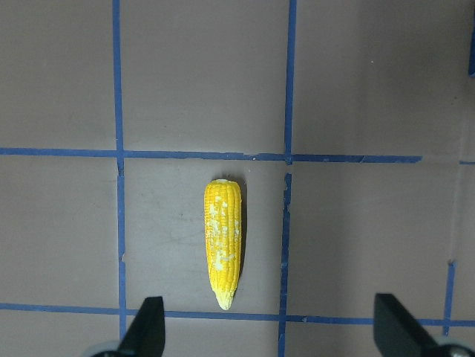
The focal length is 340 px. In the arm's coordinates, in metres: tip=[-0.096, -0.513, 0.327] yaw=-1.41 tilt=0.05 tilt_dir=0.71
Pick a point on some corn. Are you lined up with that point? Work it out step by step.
Corn: at (221, 193)
Spot straight below the gripper: (255, 198)
Gap right in the image ≈ -0.050 m
Gap up in the image ≈ 0.015 m
Image right, in the arm's axes = (cos(yaw), sin(yaw)) = (cos(-1.41), sin(-1.41)) = (0.160, -0.987)
Image up, in the arm's axes = (-sin(yaw), cos(yaw)) = (0.987, 0.160)
Move = gap right × image right + gap up × image up = -0.050 × (0.160, -0.987) + 0.015 × (0.987, 0.160) = (0.007, 0.052) m
Goal = tip + move = (-0.096, -0.513) + (0.007, 0.052) = (-0.089, -0.461) m
Length of the move = √(0.007² + 0.052²) = 0.052 m
Lined up (within 0.02 m)? 0.052 ≥ 0.02, so no
